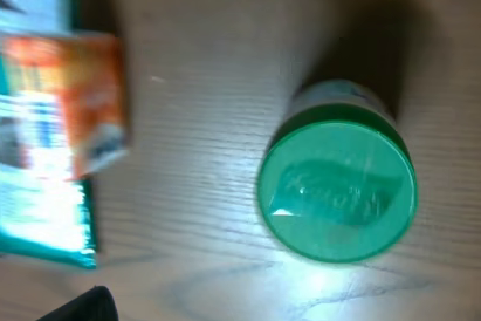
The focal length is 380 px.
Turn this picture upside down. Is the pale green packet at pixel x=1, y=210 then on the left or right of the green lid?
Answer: right
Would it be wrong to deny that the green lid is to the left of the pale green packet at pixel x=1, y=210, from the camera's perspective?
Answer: no
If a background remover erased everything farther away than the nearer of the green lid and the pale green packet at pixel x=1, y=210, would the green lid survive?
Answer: yes
